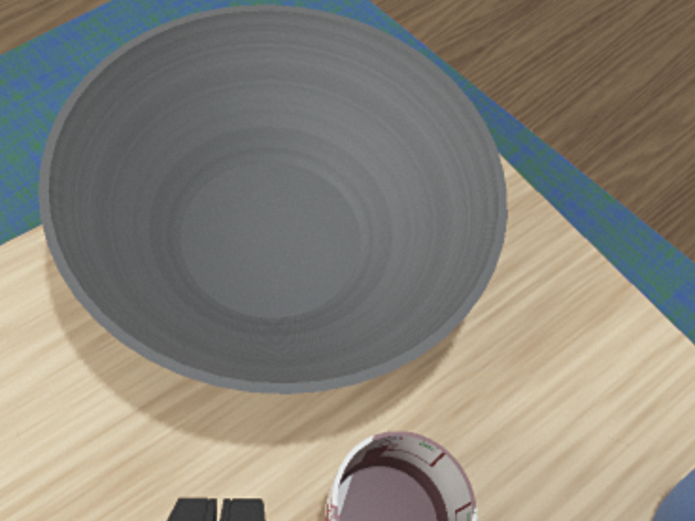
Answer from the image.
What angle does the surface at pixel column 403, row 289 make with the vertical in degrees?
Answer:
45
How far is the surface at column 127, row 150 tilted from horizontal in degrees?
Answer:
47
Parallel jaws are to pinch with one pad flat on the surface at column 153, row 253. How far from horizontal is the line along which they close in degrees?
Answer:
48
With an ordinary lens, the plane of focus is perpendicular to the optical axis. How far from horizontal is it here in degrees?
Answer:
30
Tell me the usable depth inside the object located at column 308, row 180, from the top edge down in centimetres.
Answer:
4.6
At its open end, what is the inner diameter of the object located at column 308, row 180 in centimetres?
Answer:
15.2
